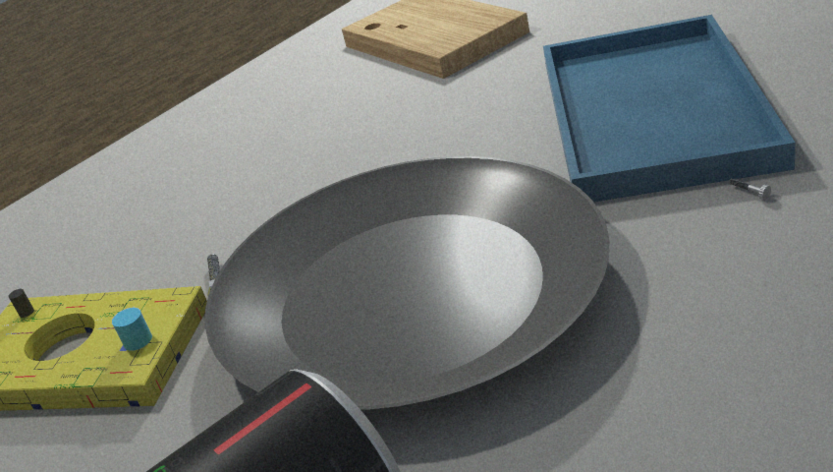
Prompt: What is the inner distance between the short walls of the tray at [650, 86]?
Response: 164mm.

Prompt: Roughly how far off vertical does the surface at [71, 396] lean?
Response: 0 degrees.

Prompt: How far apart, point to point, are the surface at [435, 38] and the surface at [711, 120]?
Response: 227mm.

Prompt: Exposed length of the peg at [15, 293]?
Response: 13mm.

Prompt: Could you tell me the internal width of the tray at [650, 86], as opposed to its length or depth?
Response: 101mm.

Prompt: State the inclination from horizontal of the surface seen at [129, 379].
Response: 0 degrees.

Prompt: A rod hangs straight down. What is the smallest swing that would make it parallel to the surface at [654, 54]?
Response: 90 degrees.

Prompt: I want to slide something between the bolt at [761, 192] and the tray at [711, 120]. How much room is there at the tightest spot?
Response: 6mm.

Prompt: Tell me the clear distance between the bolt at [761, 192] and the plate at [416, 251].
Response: 74mm.

